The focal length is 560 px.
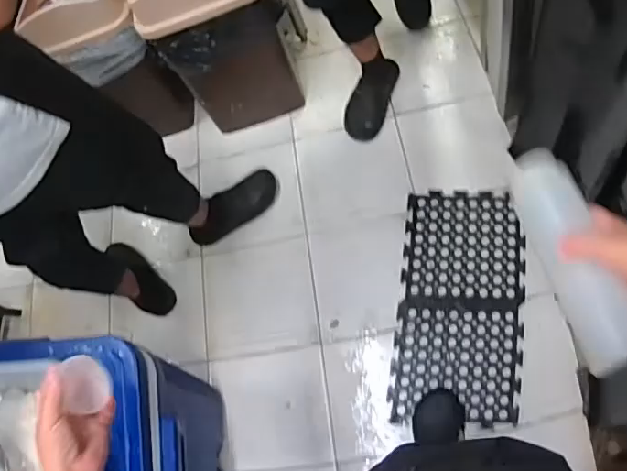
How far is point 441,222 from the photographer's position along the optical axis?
1338 mm

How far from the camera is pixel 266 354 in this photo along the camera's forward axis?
4.360 ft

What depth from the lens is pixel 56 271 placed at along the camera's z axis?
106.1 cm

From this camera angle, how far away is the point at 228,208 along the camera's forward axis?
55.29 inches

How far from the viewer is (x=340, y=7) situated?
1.200m

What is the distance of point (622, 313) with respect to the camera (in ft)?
1.473

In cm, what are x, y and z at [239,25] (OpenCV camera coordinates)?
(-17.0, -48.1, 122.4)

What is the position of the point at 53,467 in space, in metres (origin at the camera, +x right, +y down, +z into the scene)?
(-0.219, 0.209, 0.420)

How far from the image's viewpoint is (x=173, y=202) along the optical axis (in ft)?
3.842

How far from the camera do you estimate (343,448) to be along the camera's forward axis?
1213mm

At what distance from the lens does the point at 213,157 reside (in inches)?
62.84

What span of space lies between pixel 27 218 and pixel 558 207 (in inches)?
37.09

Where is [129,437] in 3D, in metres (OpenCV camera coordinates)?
(-0.311, 0.360, 0.897)
